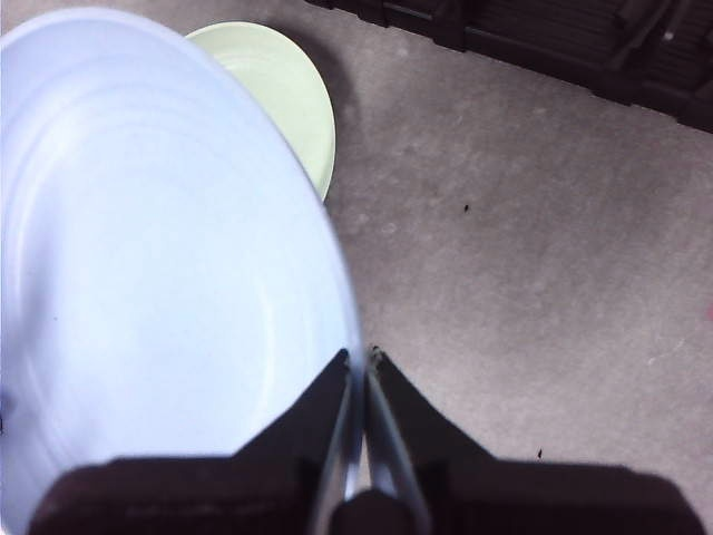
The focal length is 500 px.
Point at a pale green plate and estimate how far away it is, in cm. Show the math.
Location: (269, 64)
Endpoints: (226, 22), (335, 152)
Size in pixels = √((335 − 226)² + (152 − 22)²) = 170 px
True size ≈ 13.5 cm
Depth = focal length × true size / size in pixels = 500 × 13.5 / 170 = 39.7 cm
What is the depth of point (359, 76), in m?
0.377
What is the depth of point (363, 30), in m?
0.378
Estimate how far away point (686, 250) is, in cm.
30.1
